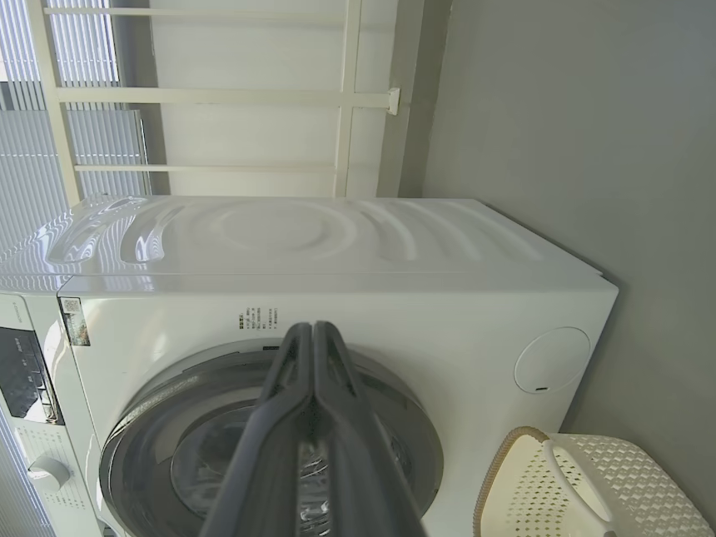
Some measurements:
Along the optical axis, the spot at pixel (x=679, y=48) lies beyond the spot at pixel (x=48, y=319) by 9cm.
